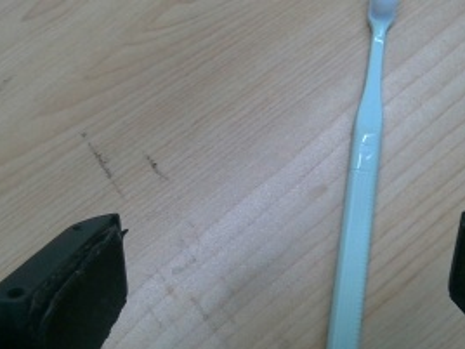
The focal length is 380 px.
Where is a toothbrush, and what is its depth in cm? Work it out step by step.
Location: (353, 264)
Opposite edges: (345, 184), (375, 188)
Size in the image = √((375 - 345)² + (188 - 184)²) = 30 px
Real size ≈ 1.2 cm
Distance from the camera = focal length × real size / size in the image = 380 × 1.2 / 30 = 15.2 cm
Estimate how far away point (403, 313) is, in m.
0.154
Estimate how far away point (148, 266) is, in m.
0.173
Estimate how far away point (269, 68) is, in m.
0.183
